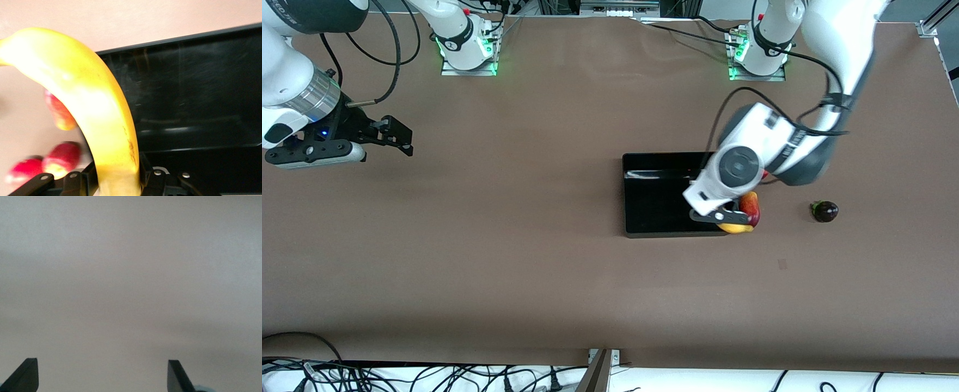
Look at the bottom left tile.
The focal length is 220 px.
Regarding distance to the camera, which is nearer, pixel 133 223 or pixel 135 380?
pixel 133 223

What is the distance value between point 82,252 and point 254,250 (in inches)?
16.77

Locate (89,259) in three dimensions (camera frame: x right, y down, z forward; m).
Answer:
(-0.105, -0.087, 0.545)

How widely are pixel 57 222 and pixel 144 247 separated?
224mm

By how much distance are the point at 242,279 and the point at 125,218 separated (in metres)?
0.328

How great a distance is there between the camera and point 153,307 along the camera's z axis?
563mm

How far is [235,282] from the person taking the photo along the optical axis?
1.832 ft

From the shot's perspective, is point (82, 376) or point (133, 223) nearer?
point (133, 223)

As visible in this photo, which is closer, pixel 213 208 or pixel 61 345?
pixel 213 208

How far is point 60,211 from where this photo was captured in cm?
52.9

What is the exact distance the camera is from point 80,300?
55.7 cm

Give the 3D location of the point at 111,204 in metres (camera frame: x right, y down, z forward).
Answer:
(-0.047, -0.220, 0.530)

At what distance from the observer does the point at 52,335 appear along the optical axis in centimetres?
56.6

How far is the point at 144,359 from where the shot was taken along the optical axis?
57.9 centimetres

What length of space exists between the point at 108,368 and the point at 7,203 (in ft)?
1.618

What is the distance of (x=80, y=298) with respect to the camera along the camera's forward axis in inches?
21.90

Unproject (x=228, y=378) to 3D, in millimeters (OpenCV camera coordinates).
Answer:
(252, 219, 588)

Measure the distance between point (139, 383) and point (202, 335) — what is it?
20.7 cm

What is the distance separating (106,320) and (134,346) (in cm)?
9.8

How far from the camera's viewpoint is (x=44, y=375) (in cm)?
57.9

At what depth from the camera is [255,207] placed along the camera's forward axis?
0.537 m
